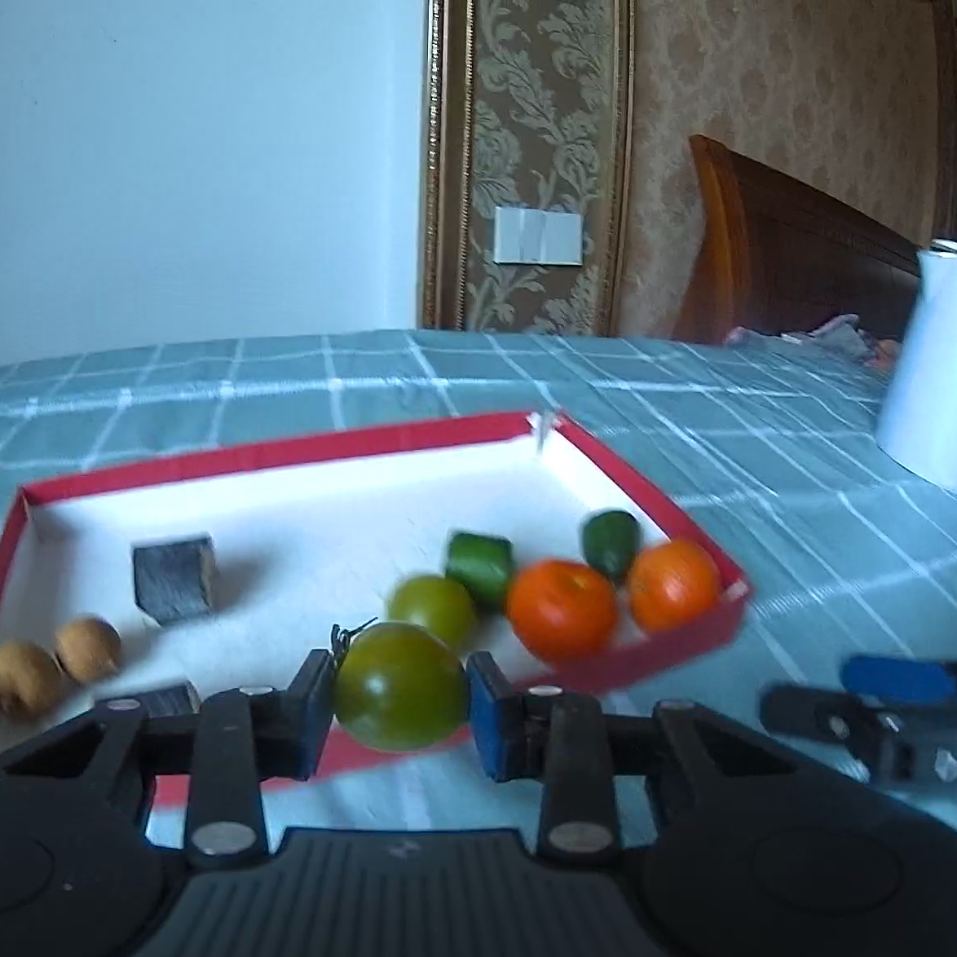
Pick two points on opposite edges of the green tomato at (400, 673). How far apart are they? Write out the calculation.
True size ≈ 3.0 cm
Opposite edges: (400, 623), (400, 751)
Size in pixels = 751 - 623 = 128 px
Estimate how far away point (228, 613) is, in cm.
24.5
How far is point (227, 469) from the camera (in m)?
0.31
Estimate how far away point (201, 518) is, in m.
0.30
